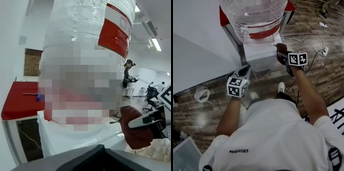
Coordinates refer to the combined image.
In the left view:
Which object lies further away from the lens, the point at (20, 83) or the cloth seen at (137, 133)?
the point at (20, 83)
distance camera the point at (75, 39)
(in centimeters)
16.9 centimeters
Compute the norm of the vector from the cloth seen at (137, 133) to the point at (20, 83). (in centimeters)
148.3 centimeters
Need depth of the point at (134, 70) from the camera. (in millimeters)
4808 millimeters
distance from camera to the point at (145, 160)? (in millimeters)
50 millimeters
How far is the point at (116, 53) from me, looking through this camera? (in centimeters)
18.3 centimeters
